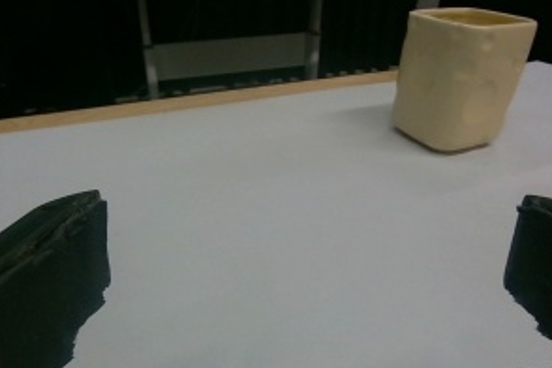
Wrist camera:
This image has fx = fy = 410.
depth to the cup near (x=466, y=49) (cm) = 31.7
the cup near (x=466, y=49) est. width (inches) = 3.9
